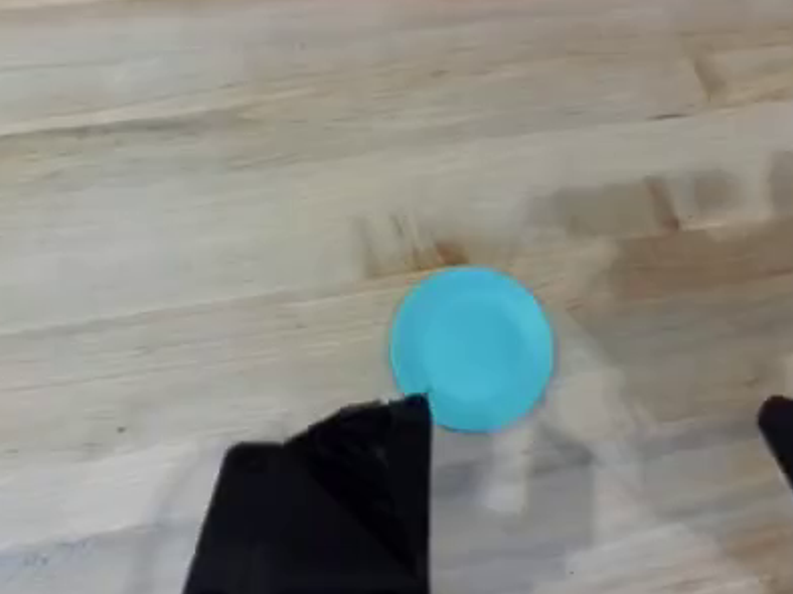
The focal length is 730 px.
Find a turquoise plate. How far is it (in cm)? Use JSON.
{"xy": [473, 347], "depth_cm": 51.2}
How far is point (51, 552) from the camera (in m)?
0.467
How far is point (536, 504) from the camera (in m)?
0.507
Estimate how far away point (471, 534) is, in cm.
49.9
